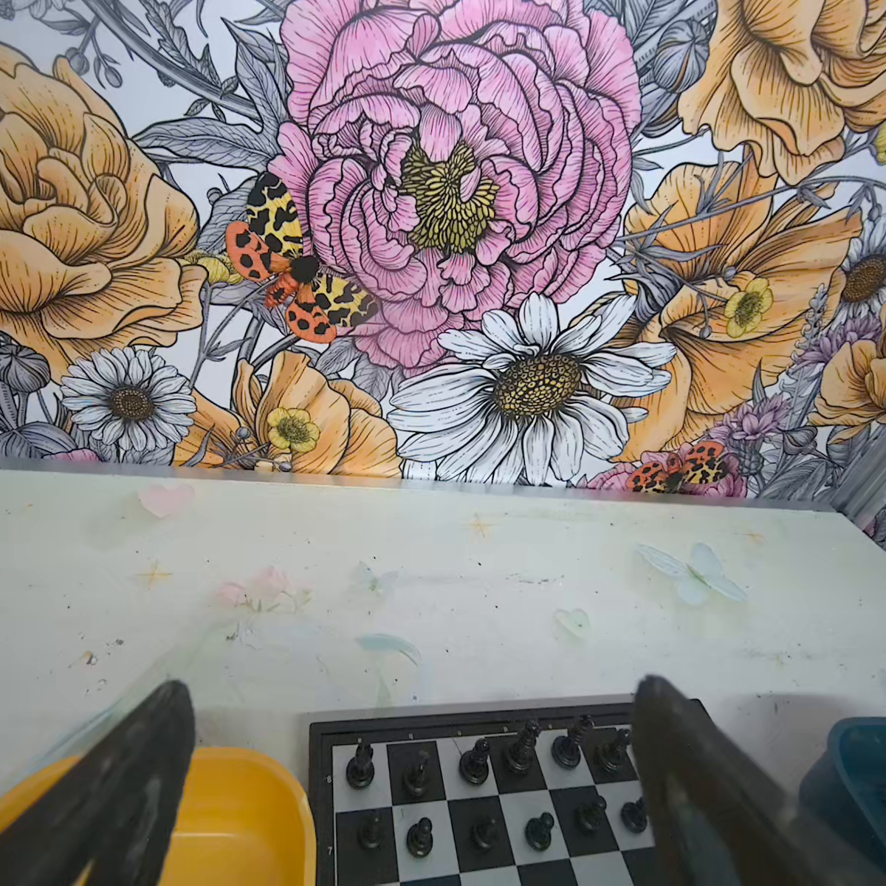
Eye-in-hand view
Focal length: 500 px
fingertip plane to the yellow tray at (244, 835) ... 10.0 centimeters
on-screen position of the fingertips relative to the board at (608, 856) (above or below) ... above
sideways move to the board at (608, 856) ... right by 12.3 centimeters
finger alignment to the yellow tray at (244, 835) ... left by 9.8 centimeters; down by 24.3 centimeters
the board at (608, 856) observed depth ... 31.2 centimeters
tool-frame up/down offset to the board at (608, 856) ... down by 27.7 centimeters
